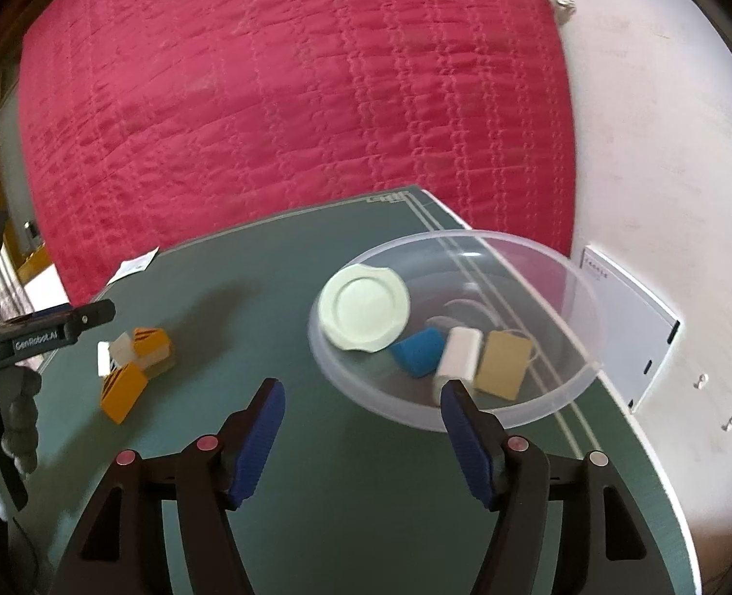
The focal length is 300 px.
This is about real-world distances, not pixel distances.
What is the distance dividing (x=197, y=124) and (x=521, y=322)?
725 millimetres

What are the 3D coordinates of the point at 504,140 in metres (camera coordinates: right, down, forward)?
(0.339, -0.385, 0.605)

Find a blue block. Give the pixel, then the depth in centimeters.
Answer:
[421,353], 19.8 centimeters

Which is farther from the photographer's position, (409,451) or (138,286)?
(138,286)

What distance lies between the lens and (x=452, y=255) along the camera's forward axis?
302mm

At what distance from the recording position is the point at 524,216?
70.4 cm

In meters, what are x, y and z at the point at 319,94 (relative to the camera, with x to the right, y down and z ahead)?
(-0.097, -0.436, 0.530)

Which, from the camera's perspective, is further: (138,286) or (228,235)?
(228,235)

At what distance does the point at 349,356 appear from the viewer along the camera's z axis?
0.706 feet

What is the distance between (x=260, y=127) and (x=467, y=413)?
0.68 m

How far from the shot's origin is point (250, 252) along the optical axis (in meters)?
0.46

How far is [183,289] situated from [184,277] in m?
0.05

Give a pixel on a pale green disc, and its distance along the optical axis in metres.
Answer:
(365, 314), 0.221 metres

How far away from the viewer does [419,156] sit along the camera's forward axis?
62.1 cm

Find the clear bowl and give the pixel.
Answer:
[554,394]

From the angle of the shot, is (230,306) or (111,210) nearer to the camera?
(230,306)

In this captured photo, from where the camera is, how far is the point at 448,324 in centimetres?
23.1

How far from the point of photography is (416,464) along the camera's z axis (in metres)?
0.14

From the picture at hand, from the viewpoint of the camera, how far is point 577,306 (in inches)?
7.81

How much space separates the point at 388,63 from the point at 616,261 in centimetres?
76.1
